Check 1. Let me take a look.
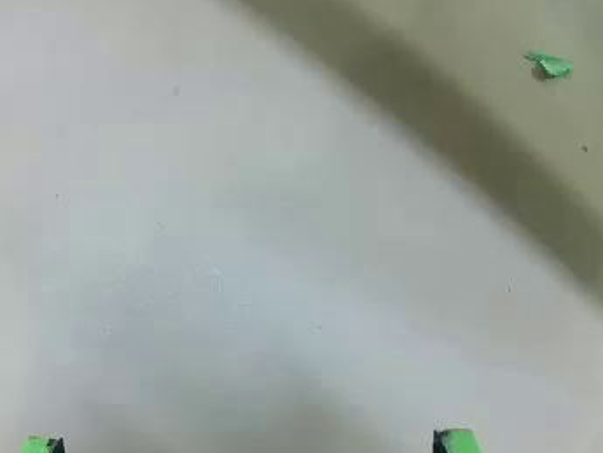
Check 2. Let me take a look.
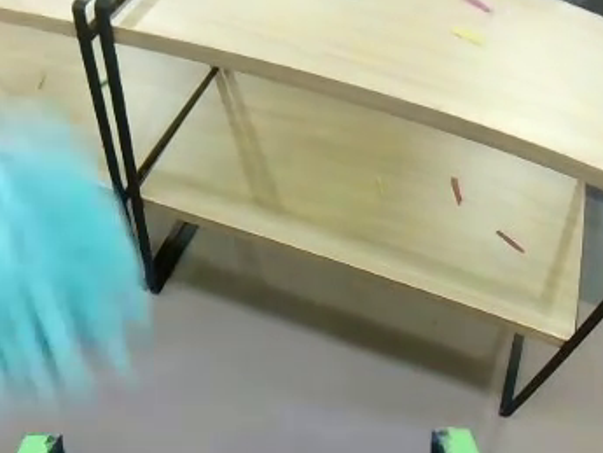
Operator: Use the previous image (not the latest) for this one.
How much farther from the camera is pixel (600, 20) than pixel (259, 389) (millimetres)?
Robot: 70
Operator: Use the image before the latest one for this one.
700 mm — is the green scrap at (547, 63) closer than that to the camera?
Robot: Yes.
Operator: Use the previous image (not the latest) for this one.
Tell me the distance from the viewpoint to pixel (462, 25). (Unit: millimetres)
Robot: 286
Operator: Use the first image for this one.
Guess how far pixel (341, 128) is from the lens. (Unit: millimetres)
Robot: 263
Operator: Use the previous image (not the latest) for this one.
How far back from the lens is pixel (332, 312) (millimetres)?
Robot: 250
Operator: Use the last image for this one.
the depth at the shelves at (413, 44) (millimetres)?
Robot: 405
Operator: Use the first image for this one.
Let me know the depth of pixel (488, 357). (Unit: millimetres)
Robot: 262
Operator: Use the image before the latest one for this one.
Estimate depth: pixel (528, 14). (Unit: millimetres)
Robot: 297
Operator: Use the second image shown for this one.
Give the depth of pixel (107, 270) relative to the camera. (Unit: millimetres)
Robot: 197
